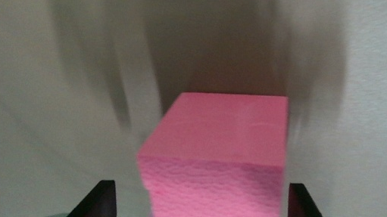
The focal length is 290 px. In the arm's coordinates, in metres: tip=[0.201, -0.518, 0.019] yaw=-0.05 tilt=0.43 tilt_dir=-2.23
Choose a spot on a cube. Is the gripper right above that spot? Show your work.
Cube: at (217, 186)
Spot straight below the gripper: (202, 198)
Gap right in the picture: about 0.018 m
Gap up in the picture: about 0.040 m
Picture right, in the arm's axes = (cos(yaw), sin(yaw)) = (cos(-0.05), sin(-0.05)) = (0.999, -0.050)
Picture up, in the arm's axes = (-sin(yaw), cos(yaw)) = (0.050, 0.999)
Move = gap right * picture right + gap up * picture up = 0.018 * (0.999, -0.050) + 0.040 * (0.050, 0.999) = (0.020, 0.039) m
New position = tip + move = (0.201, -0.518) + (0.020, 0.039) = (0.221, -0.479) m
Distance to move = sqrt(0.020^2 + 0.039^2) = 0.044 m
Lined up (within 0.02 m)? 0.044 >= 0.02, so no
